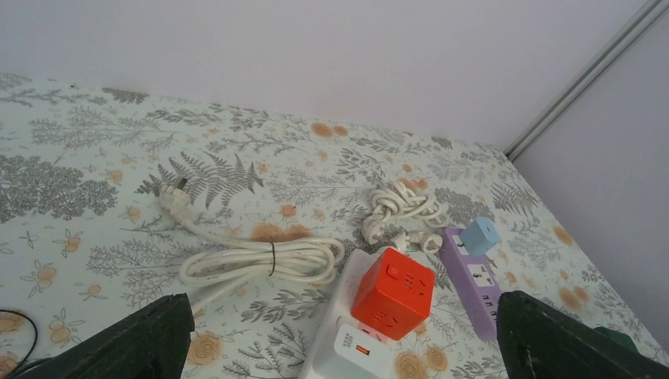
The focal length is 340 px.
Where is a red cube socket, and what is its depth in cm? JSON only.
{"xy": [394, 296], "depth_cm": 32.2}
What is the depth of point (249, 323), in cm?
34.4
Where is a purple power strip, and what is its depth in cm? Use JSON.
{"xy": [470, 272], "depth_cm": 47.1}
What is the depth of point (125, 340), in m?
0.068
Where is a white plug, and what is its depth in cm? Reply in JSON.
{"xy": [356, 357], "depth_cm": 27.8}
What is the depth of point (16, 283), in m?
0.292
